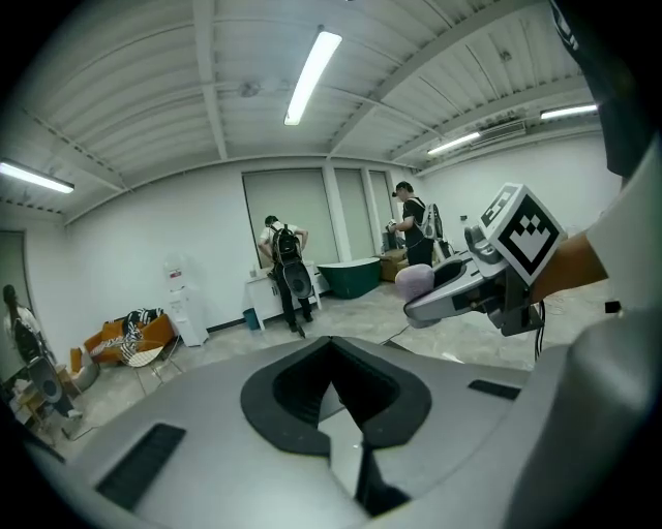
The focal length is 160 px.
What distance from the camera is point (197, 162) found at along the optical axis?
174.2cm

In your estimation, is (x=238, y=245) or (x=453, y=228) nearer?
(x=238, y=245)

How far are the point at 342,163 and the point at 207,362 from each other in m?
4.190

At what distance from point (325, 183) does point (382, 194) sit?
1.639 metres

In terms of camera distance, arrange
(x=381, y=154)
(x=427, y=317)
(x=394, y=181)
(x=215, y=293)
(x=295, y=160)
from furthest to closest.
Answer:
1. (x=394, y=181)
2. (x=381, y=154)
3. (x=295, y=160)
4. (x=215, y=293)
5. (x=427, y=317)

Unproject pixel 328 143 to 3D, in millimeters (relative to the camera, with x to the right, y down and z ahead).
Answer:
(-9, -2311, 2579)

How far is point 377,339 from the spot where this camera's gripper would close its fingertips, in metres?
1.669

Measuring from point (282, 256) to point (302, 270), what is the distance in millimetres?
289

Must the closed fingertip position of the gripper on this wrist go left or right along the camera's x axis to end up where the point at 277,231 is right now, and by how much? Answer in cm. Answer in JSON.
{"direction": "left", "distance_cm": 62.0}

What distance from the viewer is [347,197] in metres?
3.292

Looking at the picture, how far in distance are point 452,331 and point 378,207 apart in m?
3.231

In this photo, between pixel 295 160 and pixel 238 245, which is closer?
pixel 238 245

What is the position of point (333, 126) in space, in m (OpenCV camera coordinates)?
(0.078, -2.257, 2.098)

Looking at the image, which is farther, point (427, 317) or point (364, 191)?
point (364, 191)

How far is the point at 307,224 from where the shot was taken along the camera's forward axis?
9.689 feet

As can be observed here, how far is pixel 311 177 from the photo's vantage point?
2.925 metres

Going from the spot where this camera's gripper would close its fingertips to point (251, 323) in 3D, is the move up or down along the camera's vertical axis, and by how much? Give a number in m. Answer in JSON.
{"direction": "down", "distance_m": 0.886}

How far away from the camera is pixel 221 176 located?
2137mm

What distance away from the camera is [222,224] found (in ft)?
7.292

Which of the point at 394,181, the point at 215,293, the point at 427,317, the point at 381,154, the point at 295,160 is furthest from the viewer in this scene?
the point at 394,181

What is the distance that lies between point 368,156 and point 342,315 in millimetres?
3365

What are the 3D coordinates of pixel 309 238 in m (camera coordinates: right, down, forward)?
(-0.370, -0.474, 2.984)

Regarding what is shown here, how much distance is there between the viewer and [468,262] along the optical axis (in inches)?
6.30

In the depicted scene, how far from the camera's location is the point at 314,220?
3.010 m

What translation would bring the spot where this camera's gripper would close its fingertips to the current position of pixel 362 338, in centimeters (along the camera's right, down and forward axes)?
(35.9, 77.8, 147.5)

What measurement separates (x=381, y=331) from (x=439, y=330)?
2.024 feet

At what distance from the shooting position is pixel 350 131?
81.18 inches
